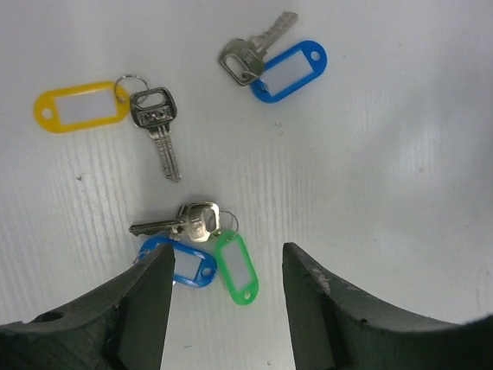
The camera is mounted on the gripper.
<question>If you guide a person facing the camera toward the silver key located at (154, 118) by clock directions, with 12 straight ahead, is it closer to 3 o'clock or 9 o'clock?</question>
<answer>3 o'clock</answer>
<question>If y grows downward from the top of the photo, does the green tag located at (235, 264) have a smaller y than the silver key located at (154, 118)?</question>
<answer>no</answer>
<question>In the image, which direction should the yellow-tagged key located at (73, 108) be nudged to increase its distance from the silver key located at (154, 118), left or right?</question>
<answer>left</answer>
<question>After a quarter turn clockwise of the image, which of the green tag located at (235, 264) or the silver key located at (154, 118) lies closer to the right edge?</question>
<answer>the silver key</answer>
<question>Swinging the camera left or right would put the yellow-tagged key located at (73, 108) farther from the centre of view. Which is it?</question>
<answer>right</answer>
